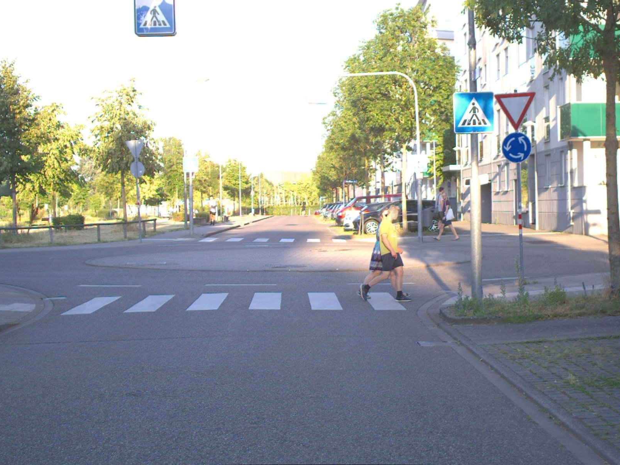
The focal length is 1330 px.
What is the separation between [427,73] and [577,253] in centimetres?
1835

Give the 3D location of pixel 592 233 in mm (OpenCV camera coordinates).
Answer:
(10298, 22, 48350)

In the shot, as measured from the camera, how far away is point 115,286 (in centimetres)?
2806

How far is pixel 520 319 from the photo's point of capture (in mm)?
17390

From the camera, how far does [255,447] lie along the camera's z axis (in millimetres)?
8704

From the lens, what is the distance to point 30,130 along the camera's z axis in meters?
48.8

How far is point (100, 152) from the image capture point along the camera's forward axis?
56.8 meters

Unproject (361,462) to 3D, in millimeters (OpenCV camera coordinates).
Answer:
(321, 1418, 8248)

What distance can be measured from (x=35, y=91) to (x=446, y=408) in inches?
1576

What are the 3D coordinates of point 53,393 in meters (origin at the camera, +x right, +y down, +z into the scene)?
(-2.23, 1.40, 11.58)

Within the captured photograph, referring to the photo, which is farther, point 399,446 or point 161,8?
point 161,8

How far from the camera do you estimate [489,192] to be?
7757cm

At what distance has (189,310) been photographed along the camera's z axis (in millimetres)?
21129

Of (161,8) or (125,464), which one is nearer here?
(125,464)

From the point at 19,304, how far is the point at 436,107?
33901 mm

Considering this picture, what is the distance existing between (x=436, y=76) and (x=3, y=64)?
1664 cm

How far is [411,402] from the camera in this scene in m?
11.0

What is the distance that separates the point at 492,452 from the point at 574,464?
24.9 inches

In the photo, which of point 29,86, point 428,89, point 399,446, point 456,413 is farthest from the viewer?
point 428,89

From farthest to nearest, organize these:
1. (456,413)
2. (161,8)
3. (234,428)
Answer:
1. (161,8)
2. (456,413)
3. (234,428)

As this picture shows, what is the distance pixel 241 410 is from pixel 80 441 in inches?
67.5

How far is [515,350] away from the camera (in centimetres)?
1470

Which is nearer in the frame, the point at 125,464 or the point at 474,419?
the point at 125,464
